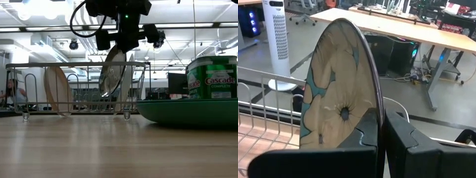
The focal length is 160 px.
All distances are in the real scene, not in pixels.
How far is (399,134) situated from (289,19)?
4.665m

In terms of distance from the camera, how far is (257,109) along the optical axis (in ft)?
1.293

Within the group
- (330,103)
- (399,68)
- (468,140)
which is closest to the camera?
(330,103)

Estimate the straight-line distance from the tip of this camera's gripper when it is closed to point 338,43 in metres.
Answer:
0.088

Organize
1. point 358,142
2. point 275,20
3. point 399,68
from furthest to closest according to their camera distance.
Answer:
point 399,68 > point 275,20 > point 358,142

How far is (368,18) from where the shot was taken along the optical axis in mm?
1842

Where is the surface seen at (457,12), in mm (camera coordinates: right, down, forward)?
(1433, -1096, 2144)

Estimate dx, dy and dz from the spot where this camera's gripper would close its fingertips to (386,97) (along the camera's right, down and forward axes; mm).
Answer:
(345, 82, 1847)

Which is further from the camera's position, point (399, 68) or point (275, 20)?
point (399, 68)

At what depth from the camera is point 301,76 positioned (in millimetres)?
2099

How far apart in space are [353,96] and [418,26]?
215.0 cm

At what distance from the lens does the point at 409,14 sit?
2.345 metres

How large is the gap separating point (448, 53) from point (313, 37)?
255.2 centimetres

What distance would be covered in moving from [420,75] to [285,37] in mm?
1888

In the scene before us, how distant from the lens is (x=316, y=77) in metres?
0.198

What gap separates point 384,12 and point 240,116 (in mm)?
2177

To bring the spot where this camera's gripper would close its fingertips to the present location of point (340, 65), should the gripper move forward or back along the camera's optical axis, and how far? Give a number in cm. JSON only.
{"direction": "forward", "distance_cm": 5.4}

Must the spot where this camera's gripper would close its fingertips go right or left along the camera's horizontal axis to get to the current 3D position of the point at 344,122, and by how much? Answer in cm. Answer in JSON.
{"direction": "left", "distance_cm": 3.1}

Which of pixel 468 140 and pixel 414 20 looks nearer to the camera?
pixel 468 140

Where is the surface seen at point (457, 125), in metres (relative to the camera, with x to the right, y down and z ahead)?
(1.113, 0.402, 1.683)

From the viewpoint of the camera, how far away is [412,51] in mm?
2242

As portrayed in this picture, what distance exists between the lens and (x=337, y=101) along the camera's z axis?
6.74 inches

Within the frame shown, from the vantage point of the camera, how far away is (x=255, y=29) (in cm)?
286.0

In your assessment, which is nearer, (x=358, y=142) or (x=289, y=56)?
(x=358, y=142)

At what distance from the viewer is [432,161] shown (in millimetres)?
39

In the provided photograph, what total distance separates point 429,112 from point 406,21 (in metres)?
1.203

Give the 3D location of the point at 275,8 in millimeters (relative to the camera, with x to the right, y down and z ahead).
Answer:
(-684, -684, 1403)
